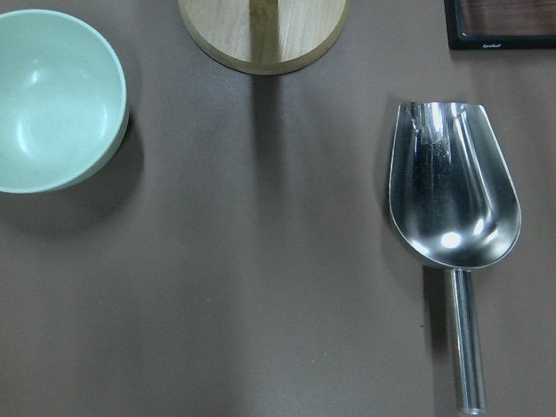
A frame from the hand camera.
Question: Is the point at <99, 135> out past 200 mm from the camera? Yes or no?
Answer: Yes.

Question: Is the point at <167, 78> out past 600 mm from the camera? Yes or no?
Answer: No.

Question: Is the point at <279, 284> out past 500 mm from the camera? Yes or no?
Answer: No.

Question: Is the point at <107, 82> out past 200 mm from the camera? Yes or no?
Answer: Yes.

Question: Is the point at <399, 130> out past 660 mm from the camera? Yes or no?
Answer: No.

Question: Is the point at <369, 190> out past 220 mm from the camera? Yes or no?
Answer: Yes.

